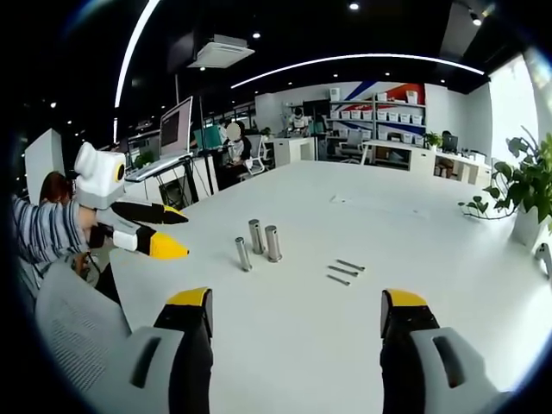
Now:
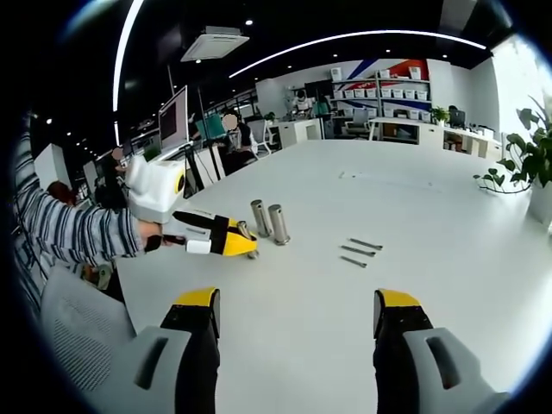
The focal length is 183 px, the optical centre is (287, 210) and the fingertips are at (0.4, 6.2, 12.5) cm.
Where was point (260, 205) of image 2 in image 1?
[257, 225]
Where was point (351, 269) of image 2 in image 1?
[337, 287]
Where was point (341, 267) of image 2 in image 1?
[328, 285]
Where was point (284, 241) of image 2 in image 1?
[276, 258]
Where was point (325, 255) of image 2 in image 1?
[314, 273]
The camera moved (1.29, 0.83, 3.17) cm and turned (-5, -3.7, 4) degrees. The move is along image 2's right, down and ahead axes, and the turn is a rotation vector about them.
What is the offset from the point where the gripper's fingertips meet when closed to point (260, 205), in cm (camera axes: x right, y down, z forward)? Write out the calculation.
Match in image 1: (257, 225)
Lens distortion: too large to triangulate
Depth by eye: about 29.6 cm
Right of the camera = (x - centre x) * depth / focal length = (260 - 287) * 29.6 / 183 = -4.4 cm
Down from the camera = (y - centre y) * depth / focal length = (205 - 210) * 29.6 / 183 = -0.8 cm
From the fingertips = (right, down, depth) - fingertips = (-4.4, -0.8, 29.6) - (0.4, 6.2, 12.5) = (-4.8, -7.0, 17.1) cm
Between the fingers? no
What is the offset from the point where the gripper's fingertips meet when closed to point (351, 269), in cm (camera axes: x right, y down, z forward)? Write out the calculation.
Match in image 1: (337, 287)
Lens distortion: small
Corrected for the turn = (337, 287) rotated by (5, 3.7, -4) degrees = (353, 266)
Disparity in y = 266 - 269 = -3 px, too small to triangulate
Depth by eye: about 22.5 cm
Right of the camera: about 8.6 cm
Down from the camera: about 7.8 cm
From the fingertips = (right, down, depth) - fingertips = (8.6, 7.8, 22.5) - (0.4, 6.2, 12.5) = (8.2, 1.6, 10.0) cm
Between the fingers? no
